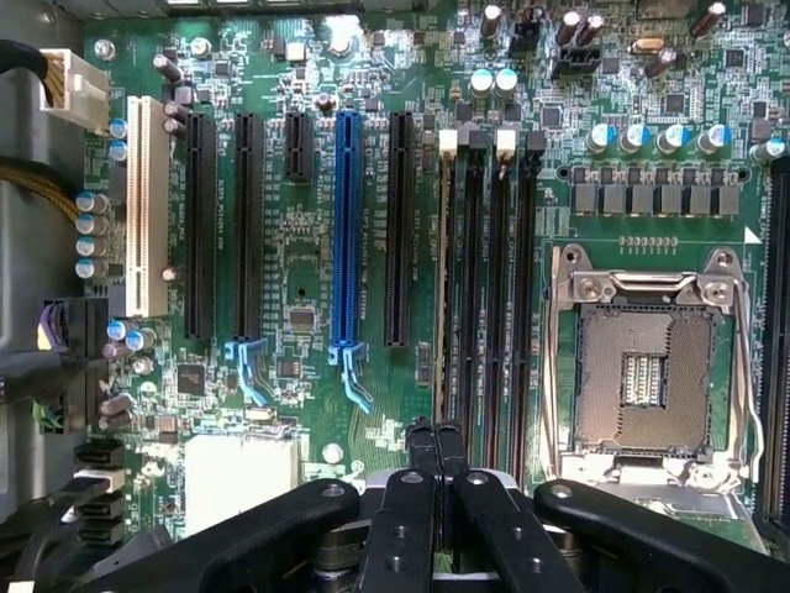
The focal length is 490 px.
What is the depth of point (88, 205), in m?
0.195
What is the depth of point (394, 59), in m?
0.191
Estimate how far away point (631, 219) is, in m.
0.185
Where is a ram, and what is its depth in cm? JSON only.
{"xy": [443, 284], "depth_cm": 19.1}
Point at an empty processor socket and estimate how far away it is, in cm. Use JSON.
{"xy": [642, 372], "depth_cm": 18.6}
